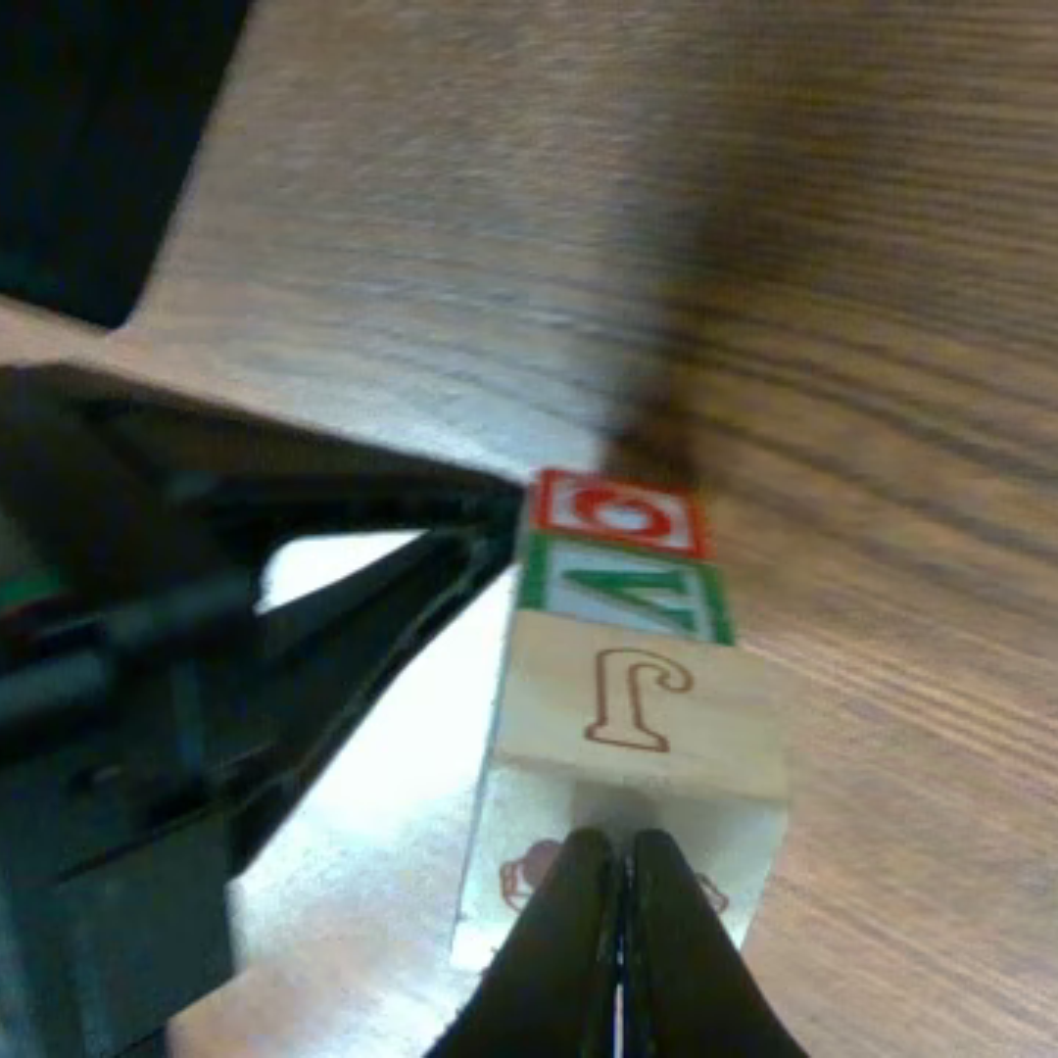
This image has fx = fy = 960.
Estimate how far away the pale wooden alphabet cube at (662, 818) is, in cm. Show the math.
True span ≈ 3.2 cm
Endpoints: (484, 785), (781, 841)
Span in pixels = √((781 − 484)² + (841 − 785)²) = 302 px
Depth = focal length × true span / span in pixels = 960 × 3.2 / 302 = 10.2 cm
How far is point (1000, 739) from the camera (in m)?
0.156
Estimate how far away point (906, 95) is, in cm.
14.3
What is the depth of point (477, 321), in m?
0.196
